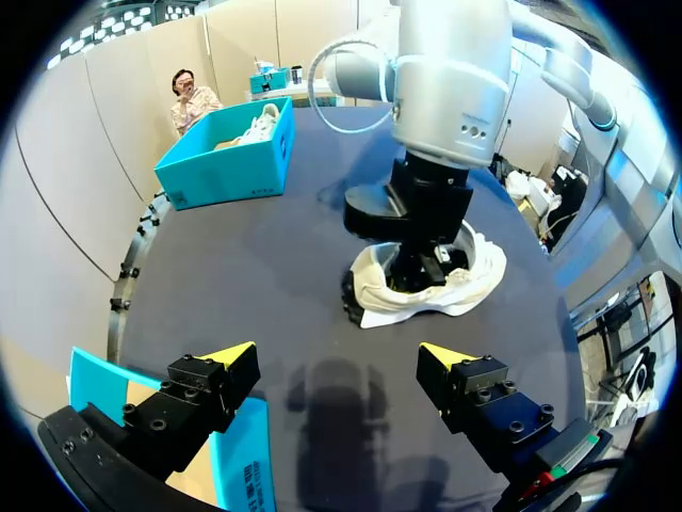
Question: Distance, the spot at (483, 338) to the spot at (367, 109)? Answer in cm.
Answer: 98.4cm.

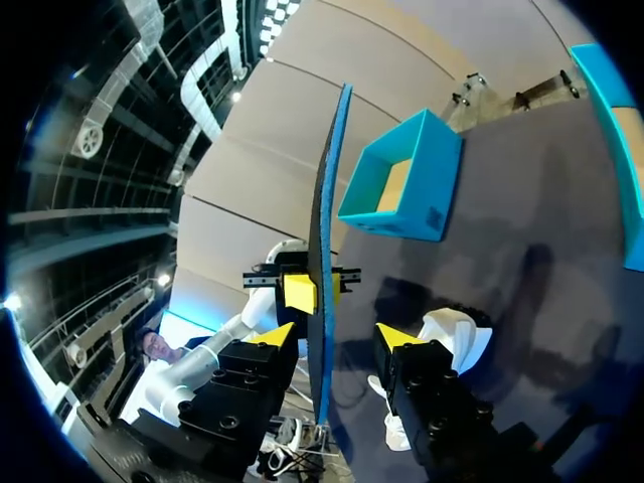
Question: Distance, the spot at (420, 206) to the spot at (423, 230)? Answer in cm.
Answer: 5.4cm.

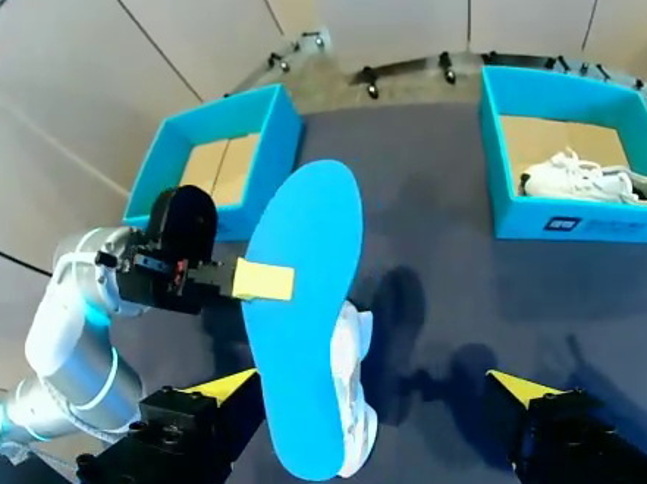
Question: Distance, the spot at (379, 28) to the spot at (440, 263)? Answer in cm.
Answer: 156.3cm.

